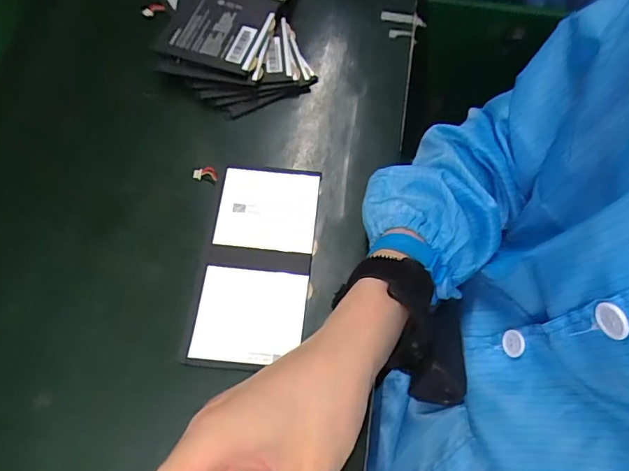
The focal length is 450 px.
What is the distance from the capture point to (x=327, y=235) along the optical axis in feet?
1.26

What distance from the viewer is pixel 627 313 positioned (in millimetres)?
213

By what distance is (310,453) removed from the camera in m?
0.21

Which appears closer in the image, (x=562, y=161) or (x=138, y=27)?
(x=562, y=161)

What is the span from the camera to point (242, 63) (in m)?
0.41

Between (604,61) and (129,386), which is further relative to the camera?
(129,386)

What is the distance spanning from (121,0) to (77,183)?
0.685 feet

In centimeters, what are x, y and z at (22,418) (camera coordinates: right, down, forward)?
(-20.6, 13.0, 33.4)

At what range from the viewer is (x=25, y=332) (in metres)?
0.35

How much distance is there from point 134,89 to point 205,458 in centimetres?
33.0

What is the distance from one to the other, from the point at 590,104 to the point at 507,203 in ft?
0.36

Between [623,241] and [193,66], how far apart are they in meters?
0.36

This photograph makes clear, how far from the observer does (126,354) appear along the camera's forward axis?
1.127ft

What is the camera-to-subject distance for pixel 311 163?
0.41m

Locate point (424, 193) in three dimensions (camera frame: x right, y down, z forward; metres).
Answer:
(0.080, -0.031, 0.326)

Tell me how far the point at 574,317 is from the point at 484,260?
9.9 cm

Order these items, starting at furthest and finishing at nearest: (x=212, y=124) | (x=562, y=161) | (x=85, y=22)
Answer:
(x=85, y=22), (x=212, y=124), (x=562, y=161)

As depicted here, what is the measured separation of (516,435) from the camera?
288 mm

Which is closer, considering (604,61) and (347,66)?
(604,61)

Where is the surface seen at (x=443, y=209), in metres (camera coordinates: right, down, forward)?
(0.092, -0.019, 0.318)

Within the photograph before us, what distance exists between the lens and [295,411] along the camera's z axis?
0.21 m

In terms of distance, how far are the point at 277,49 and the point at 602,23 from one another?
0.27 meters

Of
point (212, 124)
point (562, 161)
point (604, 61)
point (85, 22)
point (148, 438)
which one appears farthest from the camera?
point (85, 22)
